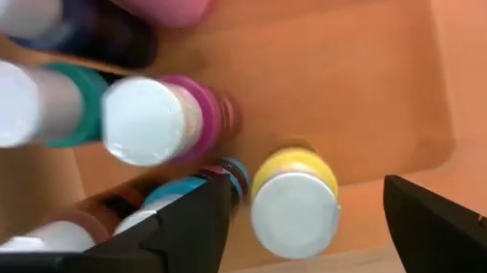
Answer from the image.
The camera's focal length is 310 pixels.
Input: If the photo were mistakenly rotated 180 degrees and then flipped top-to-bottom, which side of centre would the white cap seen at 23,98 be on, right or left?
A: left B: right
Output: B: right
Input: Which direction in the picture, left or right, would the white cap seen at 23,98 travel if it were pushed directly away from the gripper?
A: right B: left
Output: B: left
